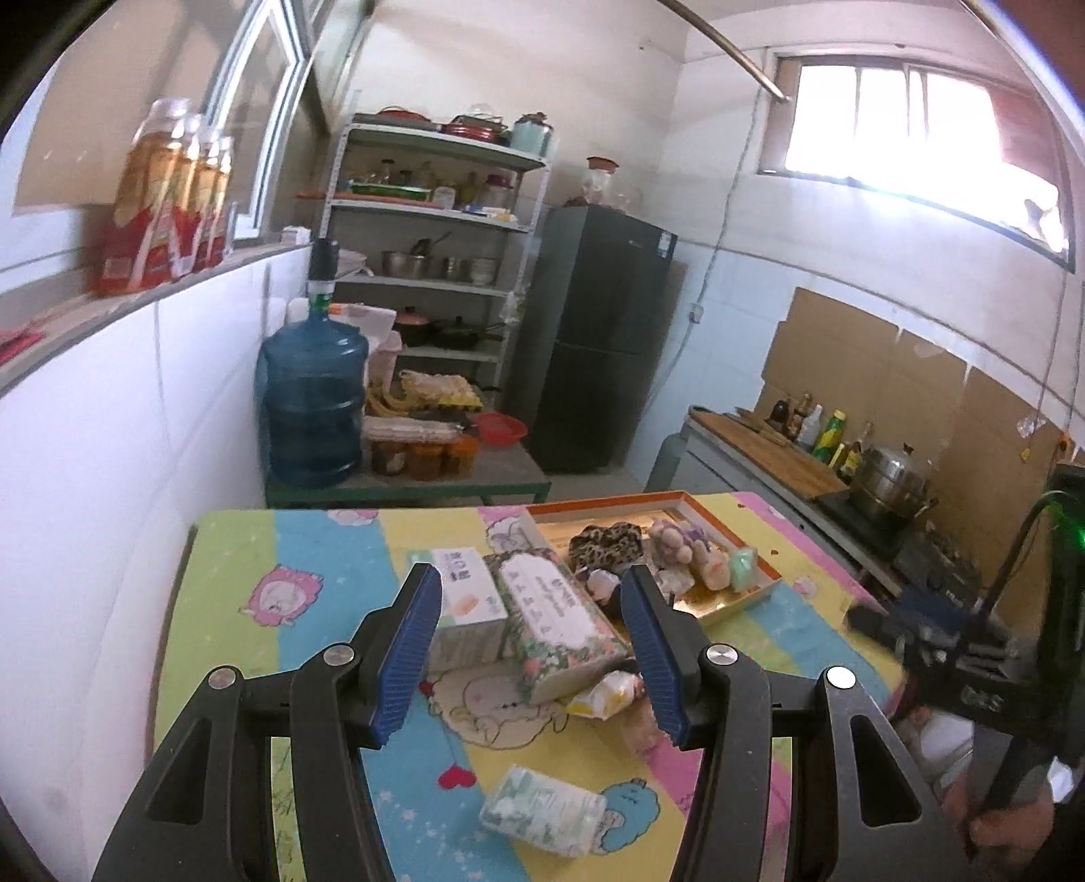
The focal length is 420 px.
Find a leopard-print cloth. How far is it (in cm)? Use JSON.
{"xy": [605, 543], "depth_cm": 48.3}
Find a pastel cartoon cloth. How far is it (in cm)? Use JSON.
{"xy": [306, 564], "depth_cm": 38.4}
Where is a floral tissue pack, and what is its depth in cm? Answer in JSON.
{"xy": [560, 628], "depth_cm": 32.2}
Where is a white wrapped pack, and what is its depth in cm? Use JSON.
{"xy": [543, 811], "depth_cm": 21.1}
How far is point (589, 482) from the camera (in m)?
2.415
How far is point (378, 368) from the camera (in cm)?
137.7
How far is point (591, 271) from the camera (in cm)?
188.1
